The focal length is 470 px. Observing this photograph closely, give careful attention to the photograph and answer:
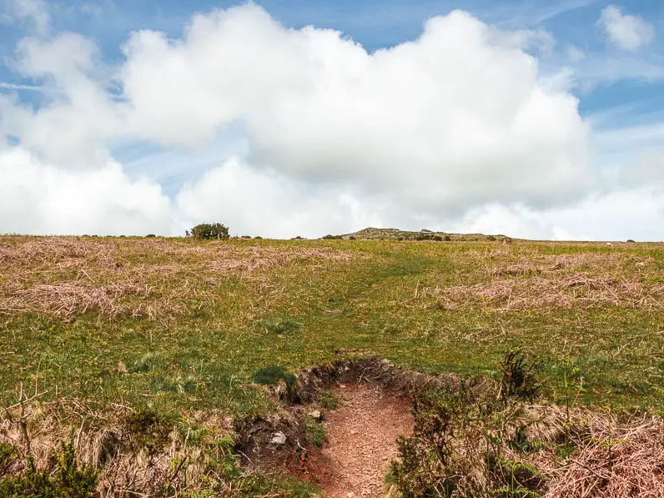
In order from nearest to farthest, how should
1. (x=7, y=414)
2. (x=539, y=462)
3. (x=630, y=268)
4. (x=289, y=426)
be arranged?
(x=539, y=462) → (x=7, y=414) → (x=289, y=426) → (x=630, y=268)

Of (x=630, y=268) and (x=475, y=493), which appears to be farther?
(x=630, y=268)

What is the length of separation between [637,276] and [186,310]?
24.4 m

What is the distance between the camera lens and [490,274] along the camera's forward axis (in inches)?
1200

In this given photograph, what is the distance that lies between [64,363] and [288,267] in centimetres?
2069

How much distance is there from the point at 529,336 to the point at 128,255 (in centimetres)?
2752

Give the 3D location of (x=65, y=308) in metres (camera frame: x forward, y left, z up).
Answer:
(18.74, 10.38, -2.34)

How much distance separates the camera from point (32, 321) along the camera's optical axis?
17.4m

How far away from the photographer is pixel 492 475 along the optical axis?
7.94 m

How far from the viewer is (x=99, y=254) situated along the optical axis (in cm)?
3157

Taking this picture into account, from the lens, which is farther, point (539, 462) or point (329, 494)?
point (329, 494)

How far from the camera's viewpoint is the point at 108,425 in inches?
374

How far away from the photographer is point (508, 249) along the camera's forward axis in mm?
44529

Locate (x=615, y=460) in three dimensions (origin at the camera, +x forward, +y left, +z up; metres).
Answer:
(7.07, -4.40, -3.30)

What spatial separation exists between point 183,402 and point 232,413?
49.3 inches

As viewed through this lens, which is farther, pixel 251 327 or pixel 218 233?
pixel 218 233

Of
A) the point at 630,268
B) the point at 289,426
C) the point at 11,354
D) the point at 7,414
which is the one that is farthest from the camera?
the point at 630,268

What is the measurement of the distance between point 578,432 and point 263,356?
1000 centimetres

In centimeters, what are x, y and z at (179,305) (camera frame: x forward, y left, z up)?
(2108, 672, -254)

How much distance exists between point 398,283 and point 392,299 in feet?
16.4

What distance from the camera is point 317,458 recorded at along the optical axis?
36.8 feet

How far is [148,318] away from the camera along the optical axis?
1930 cm

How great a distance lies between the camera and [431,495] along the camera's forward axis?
8398 mm
